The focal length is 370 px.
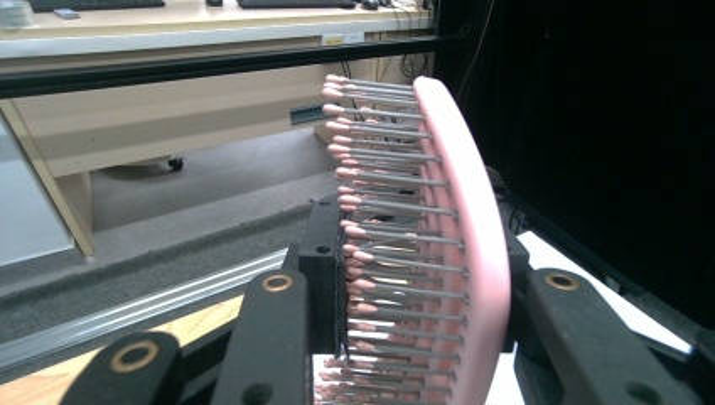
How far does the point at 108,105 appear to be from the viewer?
1.094 metres

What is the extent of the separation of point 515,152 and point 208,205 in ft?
4.306

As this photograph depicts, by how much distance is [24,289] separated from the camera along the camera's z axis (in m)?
1.165

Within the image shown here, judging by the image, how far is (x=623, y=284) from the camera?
121.7 centimetres

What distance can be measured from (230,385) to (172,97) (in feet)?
4.323

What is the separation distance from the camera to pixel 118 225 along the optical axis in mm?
1439

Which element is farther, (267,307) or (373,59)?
(373,59)

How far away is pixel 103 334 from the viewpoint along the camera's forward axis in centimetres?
106.7

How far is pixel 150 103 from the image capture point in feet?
3.779

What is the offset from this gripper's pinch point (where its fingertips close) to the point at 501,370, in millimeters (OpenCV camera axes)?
(135, 161, 253)

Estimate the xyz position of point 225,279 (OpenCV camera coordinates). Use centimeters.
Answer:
(-45.8, 26.4, 125.9)

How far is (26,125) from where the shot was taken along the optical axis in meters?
1.020

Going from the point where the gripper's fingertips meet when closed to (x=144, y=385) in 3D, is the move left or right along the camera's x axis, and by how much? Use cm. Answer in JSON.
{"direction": "left", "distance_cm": 4.0}

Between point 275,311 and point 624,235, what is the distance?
1420mm

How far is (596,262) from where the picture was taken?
1.289 metres

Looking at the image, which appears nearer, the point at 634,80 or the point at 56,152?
the point at 634,80

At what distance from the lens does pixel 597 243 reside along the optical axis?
1.275m

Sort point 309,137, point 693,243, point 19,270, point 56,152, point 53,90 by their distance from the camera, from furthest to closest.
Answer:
point 309,137 → point 19,270 → point 56,152 → point 693,243 → point 53,90

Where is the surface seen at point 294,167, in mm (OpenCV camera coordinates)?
(-322, -175, 1847)

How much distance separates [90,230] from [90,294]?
1.023 ft

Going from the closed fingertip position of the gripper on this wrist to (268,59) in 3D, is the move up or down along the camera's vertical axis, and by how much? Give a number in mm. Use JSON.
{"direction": "up", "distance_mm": 371}

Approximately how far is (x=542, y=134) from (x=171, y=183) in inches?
62.59

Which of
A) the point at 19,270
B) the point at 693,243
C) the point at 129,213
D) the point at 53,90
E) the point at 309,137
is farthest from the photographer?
the point at 309,137

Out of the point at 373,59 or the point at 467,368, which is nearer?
the point at 467,368

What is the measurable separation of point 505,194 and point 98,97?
1.555 meters

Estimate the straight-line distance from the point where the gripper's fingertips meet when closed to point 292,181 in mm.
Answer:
1667

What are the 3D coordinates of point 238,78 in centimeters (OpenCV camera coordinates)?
(-40.8, -42.4, 124.5)
